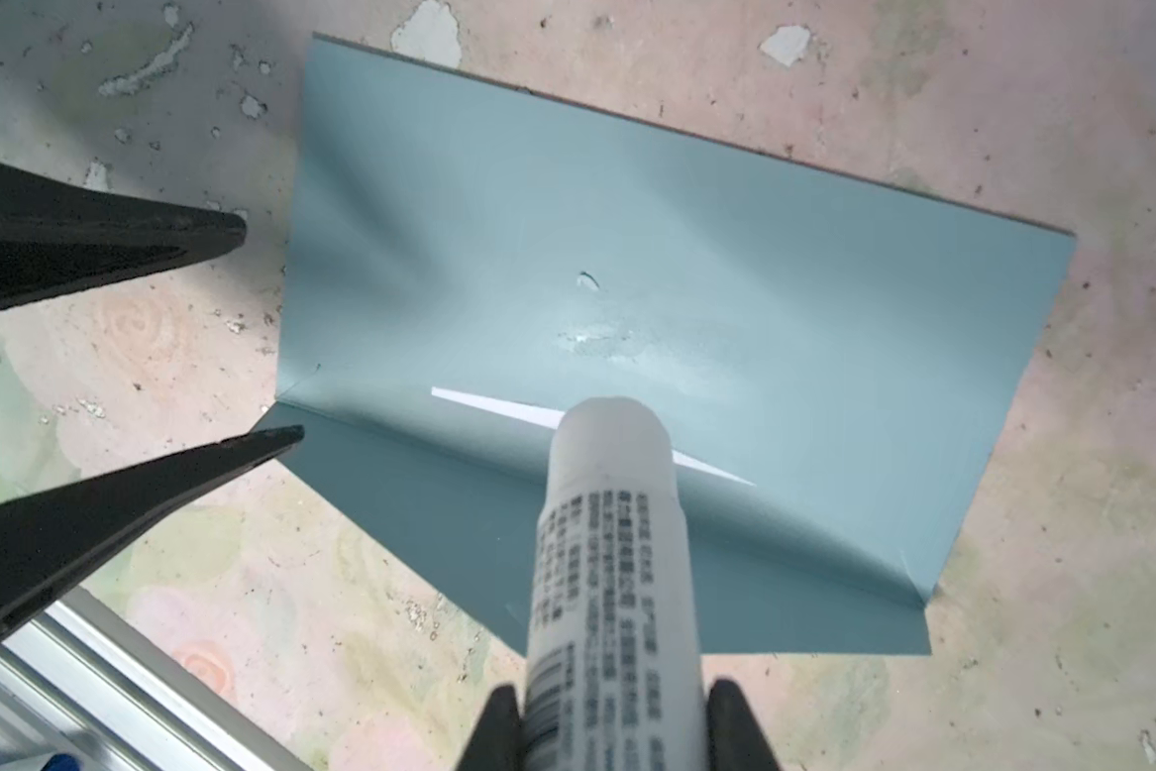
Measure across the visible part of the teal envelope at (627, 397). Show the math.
Physical size: about 22.1 cm
Endpoints: (284, 307), (974, 489)
Size in pixels = sqrt((974 - 284)^2 + (489 - 307)^2) = 714 px
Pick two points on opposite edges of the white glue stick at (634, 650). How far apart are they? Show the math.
Physical size: about 2.1 cm
Endpoints: (527, 650), (698, 650)
Size in pixels = 698 - 527 = 171 px
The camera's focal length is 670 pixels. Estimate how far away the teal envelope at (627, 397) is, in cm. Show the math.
Distance from the camera = focal length * physical size / size in pixels = 670 * 22.1 / 714 = 20.7 cm
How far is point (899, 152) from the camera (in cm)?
18.0
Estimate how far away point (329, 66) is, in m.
0.199
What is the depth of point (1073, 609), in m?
0.202
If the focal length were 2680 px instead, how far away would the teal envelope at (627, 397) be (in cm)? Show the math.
Distance from the camera = focal length * physical size / size in pixels = 2680 * 22.1 / 714 = 83.0 cm
